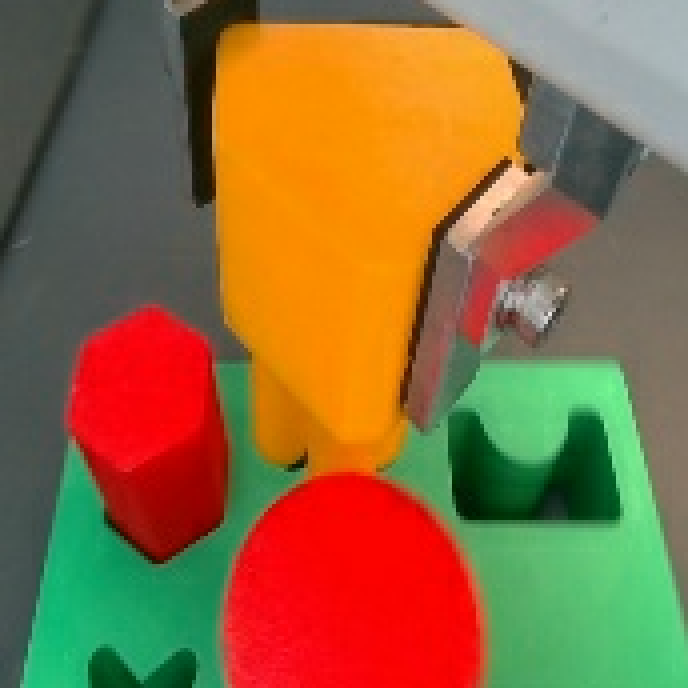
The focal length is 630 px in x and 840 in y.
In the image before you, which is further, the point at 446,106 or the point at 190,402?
the point at 190,402

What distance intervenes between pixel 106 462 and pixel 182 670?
69 millimetres

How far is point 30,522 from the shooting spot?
286mm

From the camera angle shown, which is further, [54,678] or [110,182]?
[110,182]

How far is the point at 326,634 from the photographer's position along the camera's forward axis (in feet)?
0.385

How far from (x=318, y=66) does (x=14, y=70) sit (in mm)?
349

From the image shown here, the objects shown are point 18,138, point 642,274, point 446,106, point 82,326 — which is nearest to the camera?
point 446,106

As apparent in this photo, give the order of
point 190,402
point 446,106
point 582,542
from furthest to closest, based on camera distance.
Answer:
point 582,542
point 190,402
point 446,106

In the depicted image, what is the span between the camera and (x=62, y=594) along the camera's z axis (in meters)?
0.221

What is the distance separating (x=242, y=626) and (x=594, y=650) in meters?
0.150

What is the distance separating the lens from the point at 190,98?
0.145 meters

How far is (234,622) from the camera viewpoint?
0.118 metres

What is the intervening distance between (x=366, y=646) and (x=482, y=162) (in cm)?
7.7

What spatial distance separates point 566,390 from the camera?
26.8cm

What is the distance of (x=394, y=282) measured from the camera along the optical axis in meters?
0.126

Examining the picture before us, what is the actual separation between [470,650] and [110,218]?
1.089 feet

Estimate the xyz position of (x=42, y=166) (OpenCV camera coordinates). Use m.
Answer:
(-0.202, -0.090, 0.404)

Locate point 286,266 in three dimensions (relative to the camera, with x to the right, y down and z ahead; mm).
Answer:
(-13, -13, 136)

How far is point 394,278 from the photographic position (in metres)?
0.125

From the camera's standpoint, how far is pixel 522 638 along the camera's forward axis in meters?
0.219

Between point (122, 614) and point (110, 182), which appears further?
point (110, 182)

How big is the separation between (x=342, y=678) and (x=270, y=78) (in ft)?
0.310

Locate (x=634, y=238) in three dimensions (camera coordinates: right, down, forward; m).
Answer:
(0.164, -0.045, 0.377)
